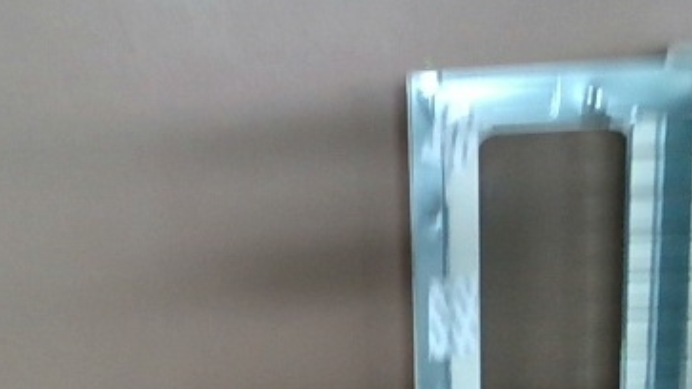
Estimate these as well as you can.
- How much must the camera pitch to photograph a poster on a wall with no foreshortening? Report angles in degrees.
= 78
